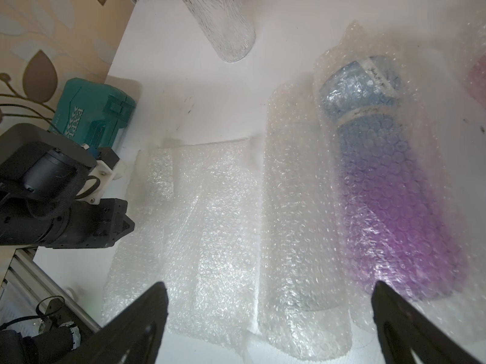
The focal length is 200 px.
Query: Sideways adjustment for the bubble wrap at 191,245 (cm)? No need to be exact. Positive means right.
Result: -12
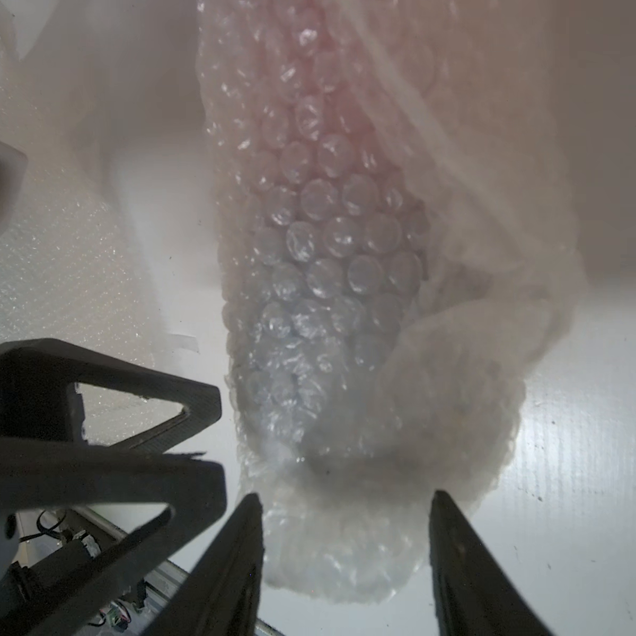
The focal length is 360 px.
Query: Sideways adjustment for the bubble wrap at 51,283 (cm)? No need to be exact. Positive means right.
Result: -29
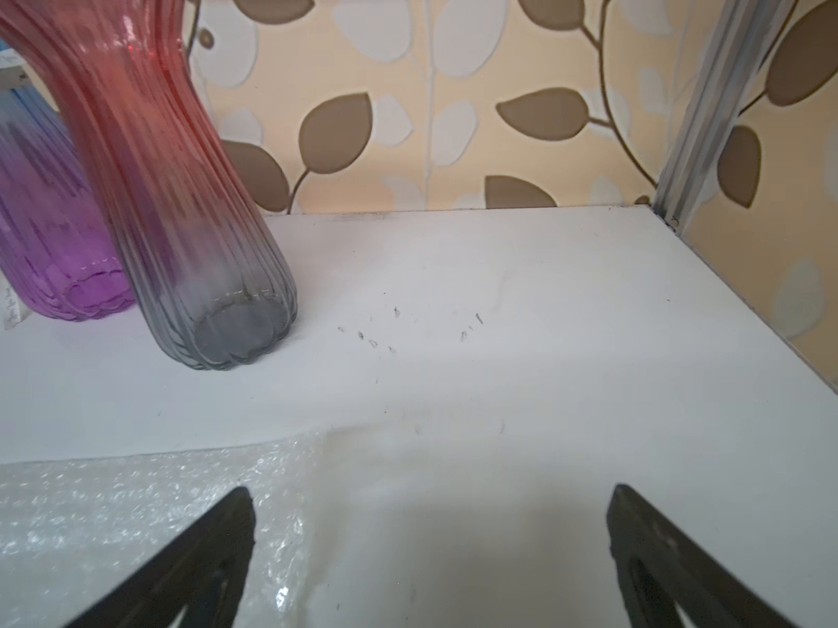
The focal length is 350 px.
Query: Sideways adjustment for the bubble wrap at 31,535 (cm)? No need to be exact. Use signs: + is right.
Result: -20
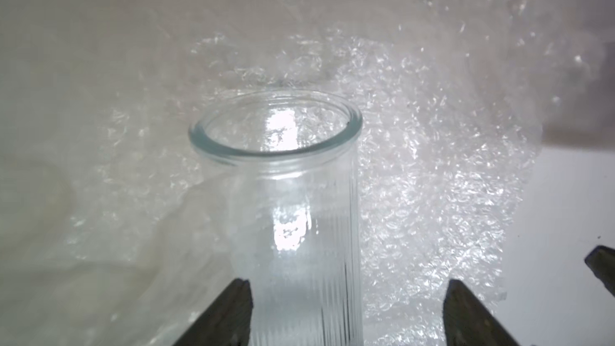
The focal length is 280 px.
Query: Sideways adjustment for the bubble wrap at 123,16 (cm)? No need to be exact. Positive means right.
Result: -10
